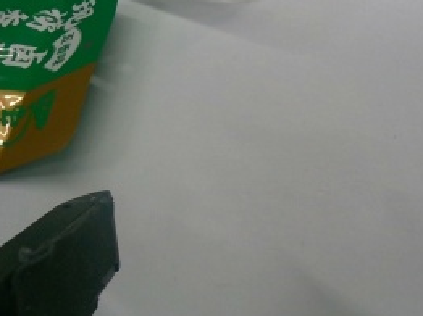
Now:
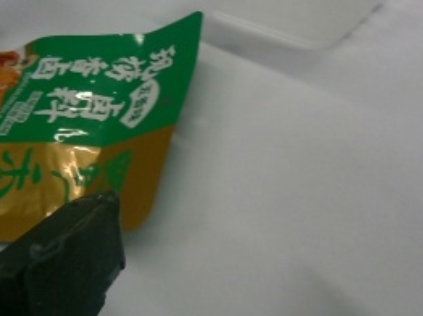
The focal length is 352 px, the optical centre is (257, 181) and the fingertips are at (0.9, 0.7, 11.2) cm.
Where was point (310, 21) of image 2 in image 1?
out of view
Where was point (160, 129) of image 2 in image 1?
[81, 70]
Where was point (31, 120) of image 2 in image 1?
out of view
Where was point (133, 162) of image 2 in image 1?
[56, 99]
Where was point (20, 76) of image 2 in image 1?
out of view
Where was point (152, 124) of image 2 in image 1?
[73, 66]
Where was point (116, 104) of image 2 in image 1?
[39, 53]
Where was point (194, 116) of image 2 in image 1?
[118, 63]
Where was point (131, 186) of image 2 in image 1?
[55, 120]
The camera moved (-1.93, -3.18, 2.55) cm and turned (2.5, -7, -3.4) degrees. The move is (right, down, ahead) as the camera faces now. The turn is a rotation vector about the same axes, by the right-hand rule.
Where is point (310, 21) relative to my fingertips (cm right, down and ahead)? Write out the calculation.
Match in image 1: out of view, so can't triangulate
Depth ≈ 27.4 cm
Right of the camera ≈ 4.2 cm
Down from the camera ≈ -12.6 cm
Offset = (right, down, depth) - fingertips = (4.2, -12.6, 27.4) - (0.9, 0.7, 11.2) = (3.3, -13.3, 16.2) cm
Between the fingers? no
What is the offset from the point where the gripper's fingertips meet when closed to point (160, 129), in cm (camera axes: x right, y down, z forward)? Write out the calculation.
Match in image 1: (81, 70)
Lens distortion: small
With the camera's turn undone = (81, 70) rotated by (-2.5, 7, 3.4) degrees = (140, 83)
Disparity in y = 83 - 129 = -46 px
Pixels from centre = 83 - 181 = -98 px
Depth = (focal length · move down - pixels from centre · move ahead) / disparity = (352 · (-3.18) - (-98) · 2.55) / (-46) = (-1119.36 - (-249.9)) / (-46) = -869.46 / (-46) = 18.9 cm
Right of the camera = (x - centre x) · depth / focal length = (160 - 257) · 18.9 / 352 = -5.2 cm
Down from the camera = (y - centre y) · depth / focal length = (129 - 181) · 18.9 / 352 = -2.8 cm
Offset = (right, down, depth) - fingertips = (-5.2, -2.8, 18.9) - (0.9, 0.7, 11.2) = (-6.1, -3.5, 7.7) cm
Between the fingers? no
